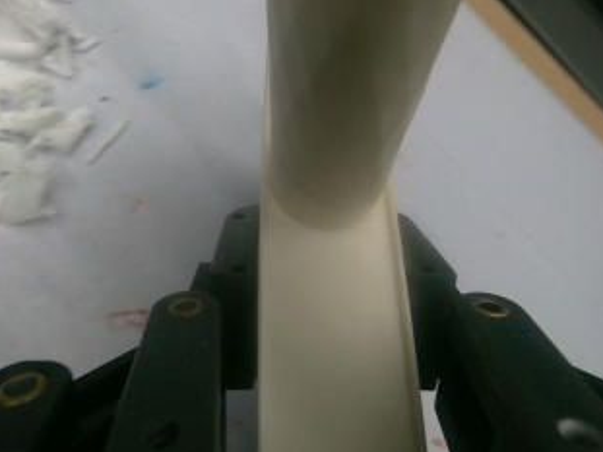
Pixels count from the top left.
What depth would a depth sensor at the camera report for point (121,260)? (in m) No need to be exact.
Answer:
Approx. 0.15 m
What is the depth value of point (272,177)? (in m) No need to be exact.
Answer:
Approx. 0.09 m
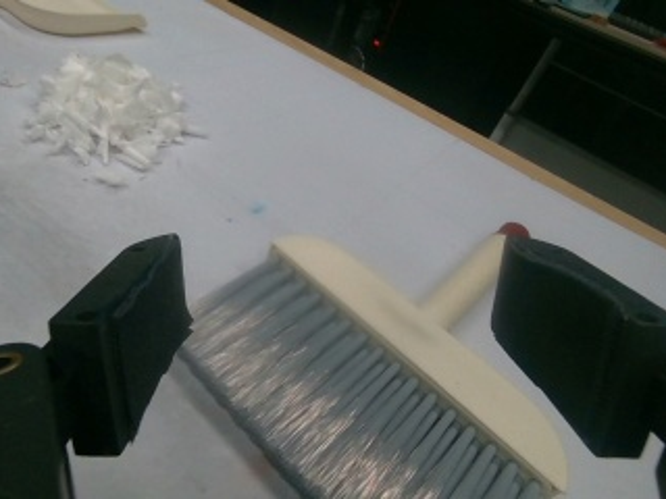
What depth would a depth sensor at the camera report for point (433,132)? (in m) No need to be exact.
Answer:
Approx. 0.46 m
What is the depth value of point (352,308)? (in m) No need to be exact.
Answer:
Approx. 0.23 m
